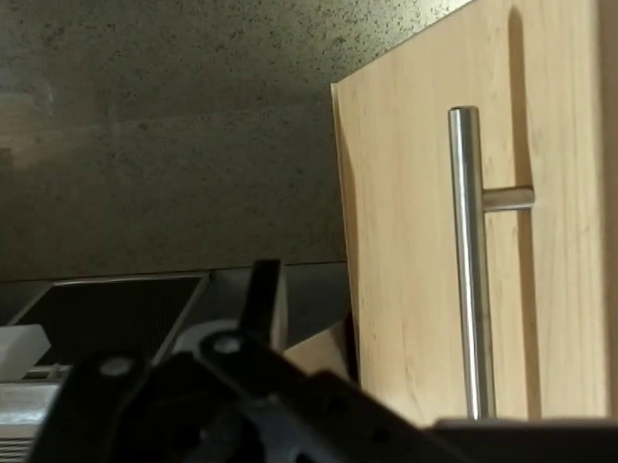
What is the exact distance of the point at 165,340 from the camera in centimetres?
80.0

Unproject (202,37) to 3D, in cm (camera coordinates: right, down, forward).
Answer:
(-15.2, -28.0, 91.1)

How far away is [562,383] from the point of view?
239mm

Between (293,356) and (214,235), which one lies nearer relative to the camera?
(293,356)

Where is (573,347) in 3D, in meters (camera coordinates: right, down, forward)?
(0.098, 0.043, 0.228)

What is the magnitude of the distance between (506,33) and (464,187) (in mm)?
68

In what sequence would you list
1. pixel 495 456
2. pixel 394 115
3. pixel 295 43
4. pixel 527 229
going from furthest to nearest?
1. pixel 295 43
2. pixel 394 115
3. pixel 527 229
4. pixel 495 456

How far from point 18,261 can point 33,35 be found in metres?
0.354

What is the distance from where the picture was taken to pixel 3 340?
707 mm

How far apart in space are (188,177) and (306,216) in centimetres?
18.8

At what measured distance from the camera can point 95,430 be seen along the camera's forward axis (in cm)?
9.4

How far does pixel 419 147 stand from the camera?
14.97 inches

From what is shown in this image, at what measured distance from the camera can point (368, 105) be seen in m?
0.487

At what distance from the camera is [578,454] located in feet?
0.293

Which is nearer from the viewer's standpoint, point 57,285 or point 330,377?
point 330,377

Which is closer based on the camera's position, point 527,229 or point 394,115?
point 527,229

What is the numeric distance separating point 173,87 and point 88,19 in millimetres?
162

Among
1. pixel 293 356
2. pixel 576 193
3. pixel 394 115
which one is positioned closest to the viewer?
pixel 576 193

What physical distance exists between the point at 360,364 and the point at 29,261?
0.653 metres

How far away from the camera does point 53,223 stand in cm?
100.8

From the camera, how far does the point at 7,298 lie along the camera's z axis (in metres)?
0.998

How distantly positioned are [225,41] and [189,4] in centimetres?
7.4

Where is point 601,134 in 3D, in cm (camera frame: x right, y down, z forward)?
(9.6, -3.2, 20.2)
